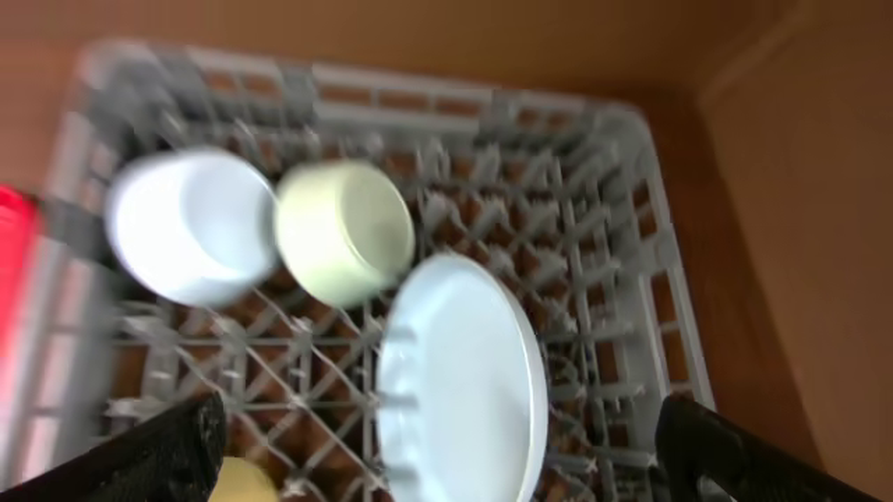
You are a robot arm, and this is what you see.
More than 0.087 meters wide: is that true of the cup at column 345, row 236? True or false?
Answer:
True
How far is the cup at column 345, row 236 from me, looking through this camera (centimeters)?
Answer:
32 centimeters
